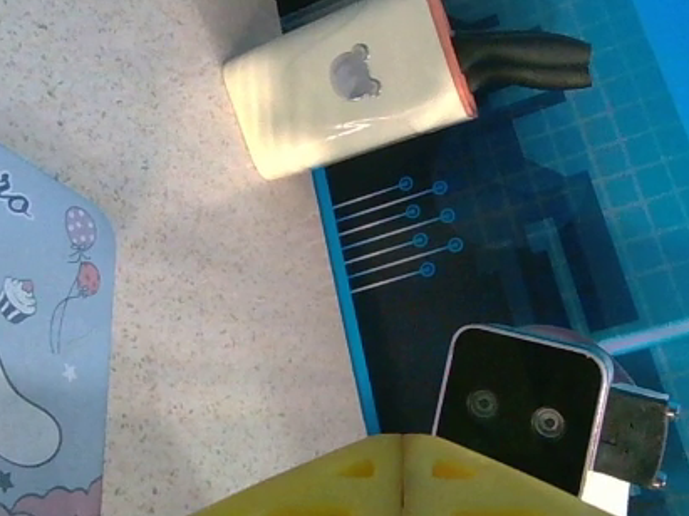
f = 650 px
<question>Tell me the distance from the camera to the surface at column 326, row 106.
[A] 57.5 centimetres [B] 32.4 centimetres [C] 102.3 centimetres [D] 18.2 centimetres</question>
<answer>A</answer>
<question>Give the 3D distance separating the surface at column 124, row 216 and the surface at column 160, row 431.
[A] 5.8 centimetres [B] 61.6 centimetres [C] 28.1 centimetres [D] 12.8 centimetres</question>
<answer>D</answer>
<question>Depth estimate for the surface at column 51, row 14, please.
[A] 65.3 centimetres [B] 39.2 centimetres</question>
<answer>B</answer>
<question>Estimate the distance from the camera to the surface at column 76, row 198.
[A] 12.1 centimetres [B] 24.9 centimetres [C] 51.4 centimetres [D] 106.1 centimetres</question>
<answer>B</answer>
<question>Let me know the depth of the surface at column 124, row 216.
[A] 40.2 centimetres [B] 404.5 centimetres [C] 187.5 centimetres [D] 86.9 centimetres</question>
<answer>A</answer>
